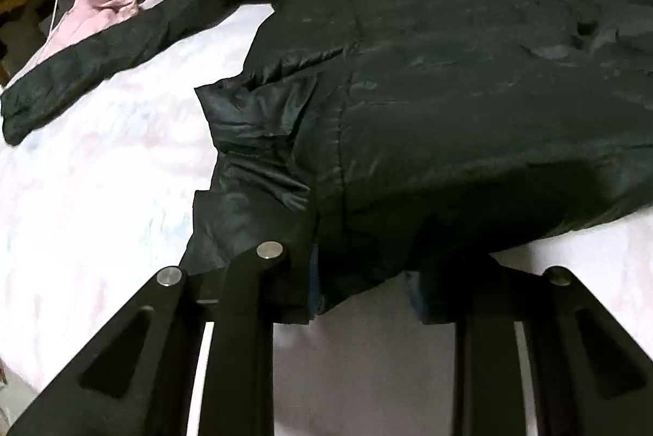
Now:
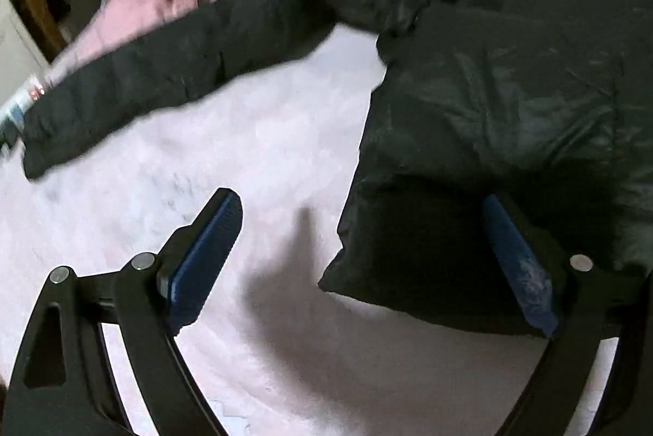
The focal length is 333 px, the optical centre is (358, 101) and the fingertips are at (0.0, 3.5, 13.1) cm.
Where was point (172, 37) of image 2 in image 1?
[123, 29]
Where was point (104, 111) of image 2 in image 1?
[73, 82]
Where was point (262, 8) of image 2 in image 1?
out of view
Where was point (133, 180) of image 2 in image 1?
[105, 110]
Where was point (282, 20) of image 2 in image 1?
[203, 2]
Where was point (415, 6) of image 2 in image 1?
out of view
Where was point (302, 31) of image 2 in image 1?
[217, 9]
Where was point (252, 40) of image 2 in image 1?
[186, 17]
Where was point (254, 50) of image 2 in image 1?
[189, 22]
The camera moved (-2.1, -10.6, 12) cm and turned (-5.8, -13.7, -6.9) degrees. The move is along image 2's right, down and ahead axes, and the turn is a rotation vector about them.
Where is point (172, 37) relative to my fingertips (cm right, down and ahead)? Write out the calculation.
Same point in image 1: (123, 29)
Lens distortion: too large to triangulate
Depth by eye ~ 28.5 cm
Right of the camera ~ -18.2 cm
Down from the camera ~ -6.2 cm
Offset = (right, down, depth) - fingertips = (-18.2, -6.2, 28.5) - (0.0, 3.5, 13.1) = (-18.2, -9.7, 15.4) cm
Between the fingers? no
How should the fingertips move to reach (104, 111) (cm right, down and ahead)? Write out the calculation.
Same point in image 1: (73, 82)
Lens distortion: too large to triangulate
Depth by eye ~ 24.8 cm
Right of the camera ~ -24.2 cm
Down from the camera ~ 1.0 cm
Offset = (right, down, depth) - fingertips = (-24.2, 1.0, 24.8) - (0.0, 3.5, 13.1) = (-24.2, -2.5, 11.7) cm
Between the fingers? no
